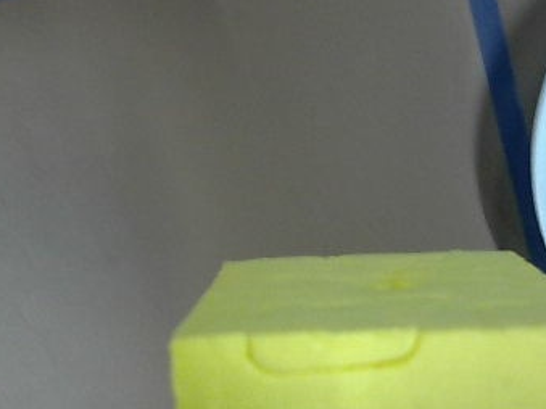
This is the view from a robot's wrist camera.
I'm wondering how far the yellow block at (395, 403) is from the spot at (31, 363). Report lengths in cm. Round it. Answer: 23 cm
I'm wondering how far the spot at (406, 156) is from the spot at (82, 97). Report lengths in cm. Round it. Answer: 12 cm
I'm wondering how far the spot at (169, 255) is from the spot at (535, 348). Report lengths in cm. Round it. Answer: 21 cm
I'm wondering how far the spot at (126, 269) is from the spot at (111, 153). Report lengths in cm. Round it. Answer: 5 cm
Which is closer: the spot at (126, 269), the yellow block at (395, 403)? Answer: The yellow block at (395, 403)
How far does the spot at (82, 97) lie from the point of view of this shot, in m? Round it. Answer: 0.28 m
